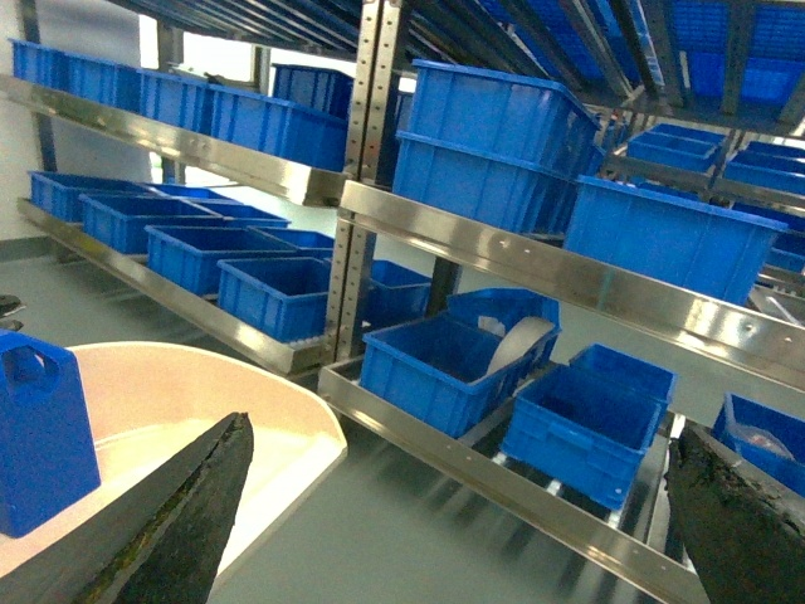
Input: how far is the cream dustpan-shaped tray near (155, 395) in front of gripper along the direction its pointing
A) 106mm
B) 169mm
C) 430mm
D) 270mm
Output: B)
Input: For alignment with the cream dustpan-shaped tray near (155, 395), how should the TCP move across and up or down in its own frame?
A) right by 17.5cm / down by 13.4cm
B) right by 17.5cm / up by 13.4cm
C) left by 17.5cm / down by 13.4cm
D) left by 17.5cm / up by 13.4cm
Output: C)
